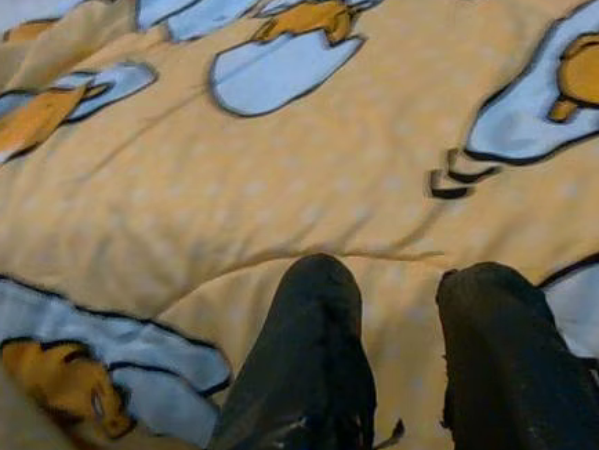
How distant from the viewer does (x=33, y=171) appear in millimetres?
473

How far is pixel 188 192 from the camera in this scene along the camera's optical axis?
1.279 feet

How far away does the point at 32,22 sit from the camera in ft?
2.17

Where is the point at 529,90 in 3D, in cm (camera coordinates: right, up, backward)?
(14.3, 8.4, -33.6)

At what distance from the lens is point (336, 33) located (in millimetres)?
478

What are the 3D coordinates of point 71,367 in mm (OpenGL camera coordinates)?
(-174, -110, -446)

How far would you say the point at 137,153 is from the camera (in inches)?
17.39

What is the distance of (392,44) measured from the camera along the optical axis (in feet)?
1.42

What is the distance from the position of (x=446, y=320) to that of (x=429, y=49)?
356mm

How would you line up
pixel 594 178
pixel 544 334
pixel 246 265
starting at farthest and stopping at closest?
1. pixel 246 265
2. pixel 594 178
3. pixel 544 334

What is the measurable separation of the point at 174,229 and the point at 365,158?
0.14 meters

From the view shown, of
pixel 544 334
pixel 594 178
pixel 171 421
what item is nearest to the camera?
pixel 544 334

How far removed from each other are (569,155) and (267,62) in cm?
27.1

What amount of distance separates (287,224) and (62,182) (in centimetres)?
21.0

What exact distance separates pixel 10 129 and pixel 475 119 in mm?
414

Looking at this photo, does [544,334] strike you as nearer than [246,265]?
Yes

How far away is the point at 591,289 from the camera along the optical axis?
0.857 ft

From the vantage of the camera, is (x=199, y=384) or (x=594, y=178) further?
(x=199, y=384)

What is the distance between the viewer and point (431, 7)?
1.501 ft

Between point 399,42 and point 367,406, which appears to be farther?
point 399,42

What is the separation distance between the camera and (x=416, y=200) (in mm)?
320

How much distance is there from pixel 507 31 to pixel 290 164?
186mm

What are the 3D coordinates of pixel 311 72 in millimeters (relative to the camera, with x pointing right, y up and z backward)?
(10, 120, -444)
